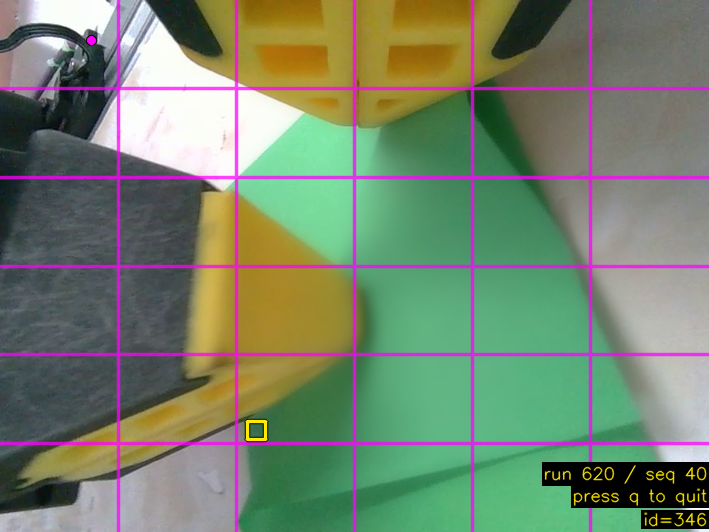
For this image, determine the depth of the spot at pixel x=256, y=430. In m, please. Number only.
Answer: 0.117
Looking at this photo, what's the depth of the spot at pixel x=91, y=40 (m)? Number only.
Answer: 0.292
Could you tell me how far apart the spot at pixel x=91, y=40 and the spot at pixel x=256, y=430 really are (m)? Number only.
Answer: 0.304
